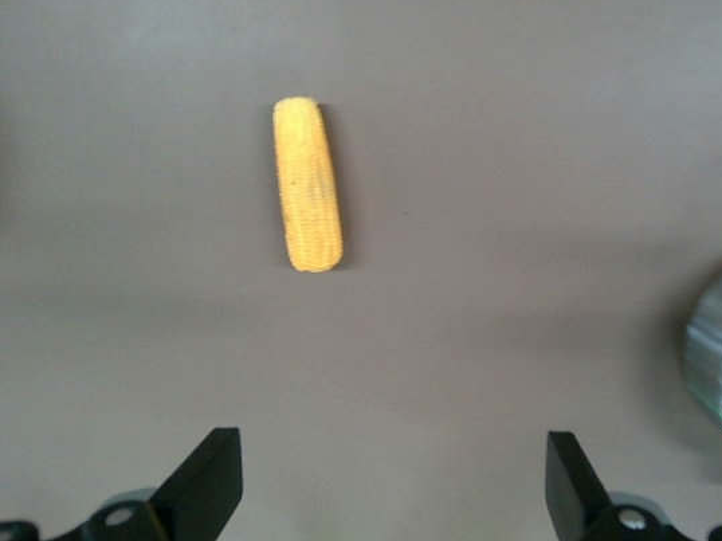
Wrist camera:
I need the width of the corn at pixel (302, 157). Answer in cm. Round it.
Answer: 5 cm.
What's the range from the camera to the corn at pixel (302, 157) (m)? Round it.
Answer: 0.44 m.
